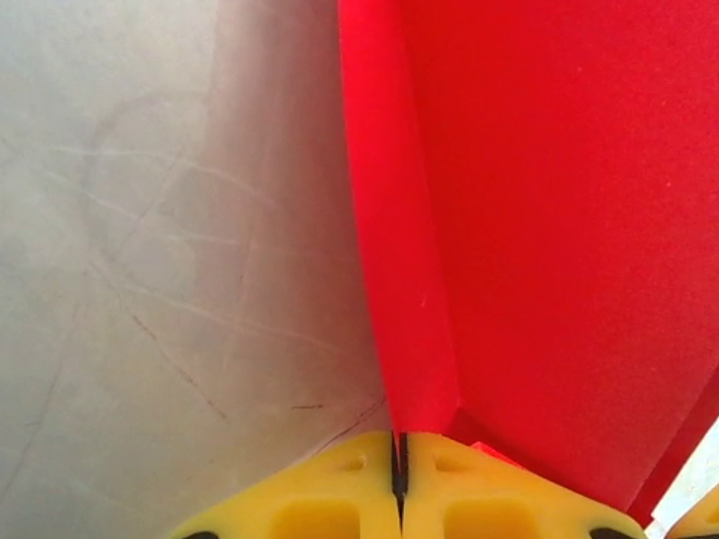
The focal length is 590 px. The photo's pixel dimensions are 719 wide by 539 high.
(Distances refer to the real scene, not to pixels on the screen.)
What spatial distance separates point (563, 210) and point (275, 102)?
1.76 inches

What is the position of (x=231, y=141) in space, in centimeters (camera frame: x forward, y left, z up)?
(8.1, 1.7, 1.8)

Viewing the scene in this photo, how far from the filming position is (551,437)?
104mm

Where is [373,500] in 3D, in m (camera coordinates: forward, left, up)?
(0.070, -0.002, -0.027)

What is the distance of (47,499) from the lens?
75mm

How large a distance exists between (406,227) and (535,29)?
0.04 m

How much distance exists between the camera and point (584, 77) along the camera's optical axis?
7.5 centimetres

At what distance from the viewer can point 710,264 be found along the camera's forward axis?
3.00 inches

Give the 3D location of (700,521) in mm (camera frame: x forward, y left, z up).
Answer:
(123, -73, -54)

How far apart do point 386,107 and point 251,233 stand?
0.03 m

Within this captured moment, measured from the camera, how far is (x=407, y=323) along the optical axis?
0.10 meters

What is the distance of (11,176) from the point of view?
0.07m

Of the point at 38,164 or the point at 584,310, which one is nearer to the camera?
the point at 38,164

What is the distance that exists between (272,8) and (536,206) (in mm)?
47

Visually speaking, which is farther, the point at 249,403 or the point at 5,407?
the point at 249,403

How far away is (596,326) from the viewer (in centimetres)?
8.9

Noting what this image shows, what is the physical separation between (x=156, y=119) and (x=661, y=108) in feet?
0.21

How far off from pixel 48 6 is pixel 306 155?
0.04 meters

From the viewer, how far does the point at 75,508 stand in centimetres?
7.8

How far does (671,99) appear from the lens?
7.0cm
